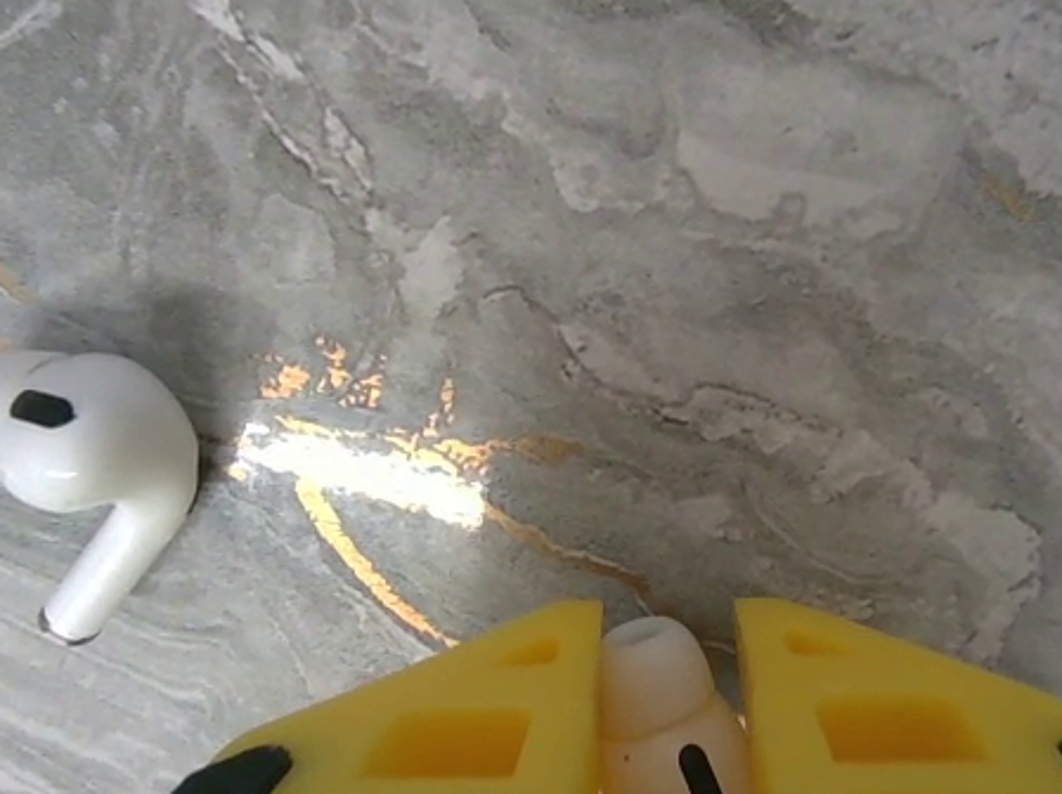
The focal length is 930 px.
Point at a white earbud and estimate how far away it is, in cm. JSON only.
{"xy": [74, 431], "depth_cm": 8.0}
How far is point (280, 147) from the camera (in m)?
0.087
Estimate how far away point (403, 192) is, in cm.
8.7
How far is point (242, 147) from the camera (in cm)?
8.7
